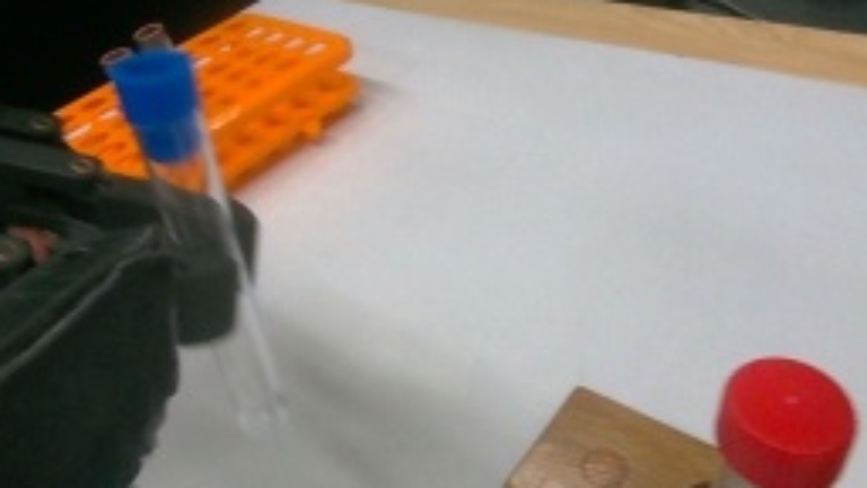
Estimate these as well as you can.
check: width of the blue cap < 3 cm? (yes/no) -> yes
Guess the length of the blue cap. (in cm) -> 2.2 cm
